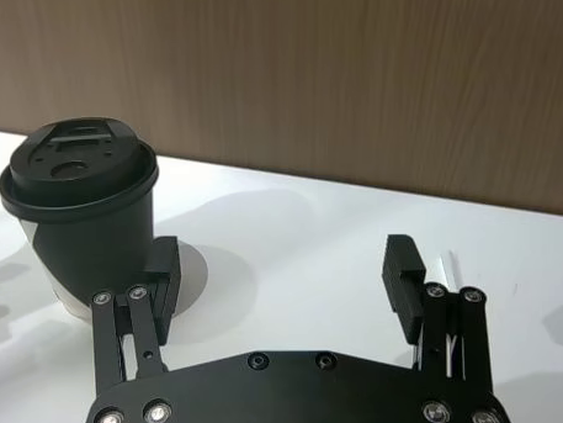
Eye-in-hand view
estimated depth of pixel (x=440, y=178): 42 cm.
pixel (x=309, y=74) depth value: 40 cm.
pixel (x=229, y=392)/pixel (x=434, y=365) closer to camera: Pixel (x=229, y=392).
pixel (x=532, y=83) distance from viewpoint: 36 cm.
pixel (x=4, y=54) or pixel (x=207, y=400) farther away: Pixel (x=4, y=54).
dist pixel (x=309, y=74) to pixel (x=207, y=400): 33 cm.
